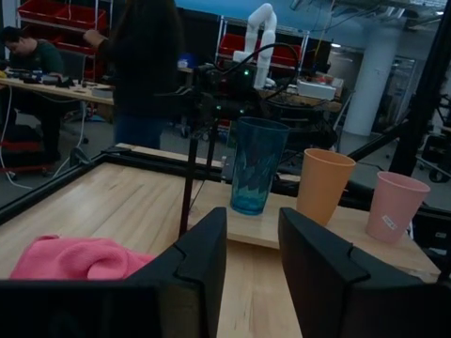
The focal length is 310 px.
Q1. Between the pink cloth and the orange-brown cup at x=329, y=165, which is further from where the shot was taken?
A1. orange-brown cup

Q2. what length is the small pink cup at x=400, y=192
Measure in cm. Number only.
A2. 12.2

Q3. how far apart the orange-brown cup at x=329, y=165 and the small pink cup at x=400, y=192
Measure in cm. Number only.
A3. 12.2

